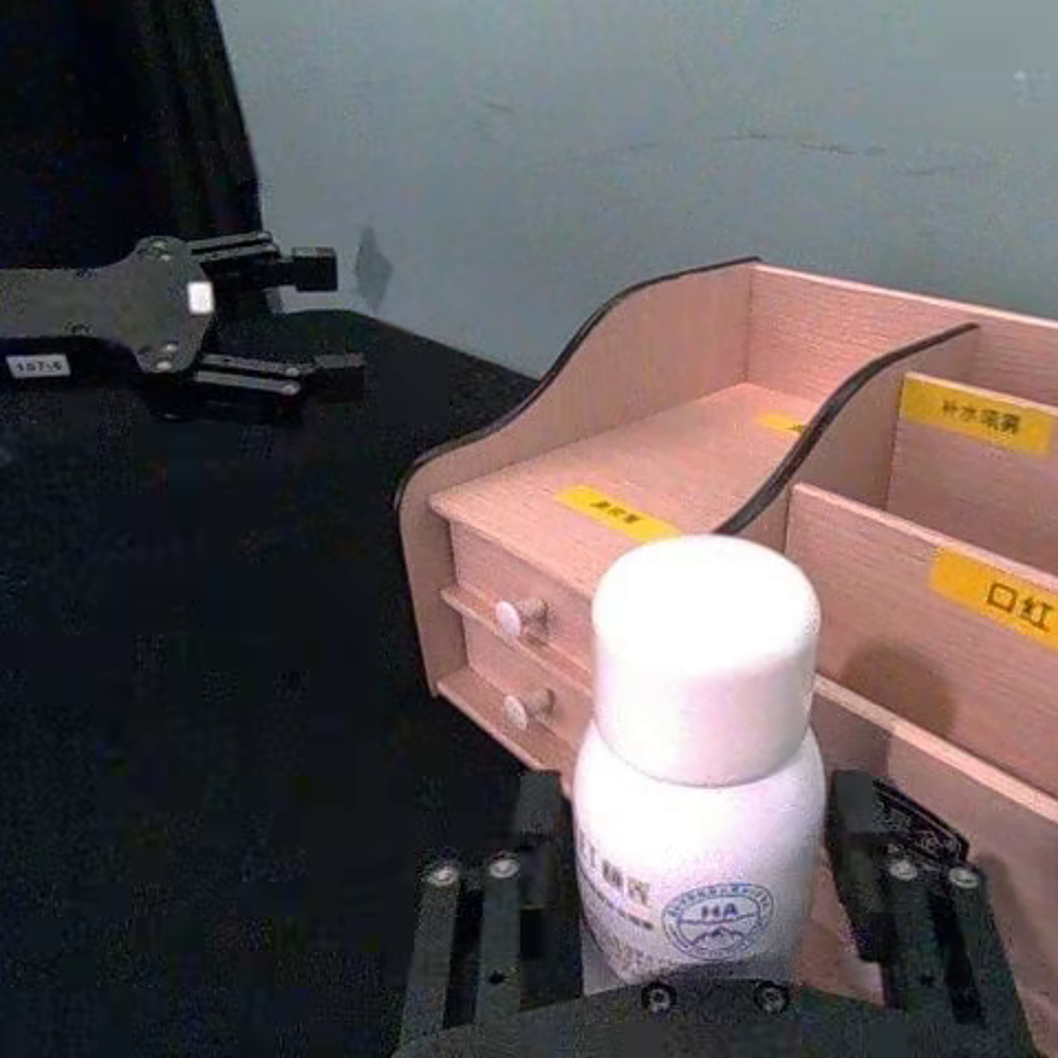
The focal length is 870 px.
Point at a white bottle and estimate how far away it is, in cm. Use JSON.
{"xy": [697, 781], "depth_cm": 12.4}
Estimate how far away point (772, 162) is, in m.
0.46
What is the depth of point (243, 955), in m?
0.24
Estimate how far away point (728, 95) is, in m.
0.46
